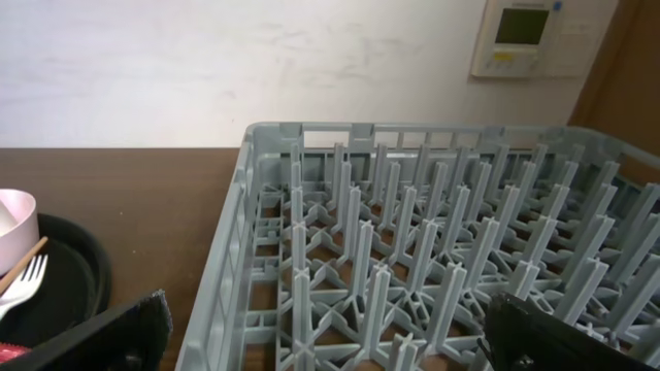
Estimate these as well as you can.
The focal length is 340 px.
larger camera distance the spot at 541,303 or the spot at 152,40	spot at 152,40
camera-nearest of the spot at 65,98 and the spot at 77,236	spot at 77,236
true distance the spot at 498,195 to the spot at 77,236 (millimeters)	524
lens-to-spot at 498,195 distance (millimeters)	472
the spot at 53,25 range from camera (millimeters)	490
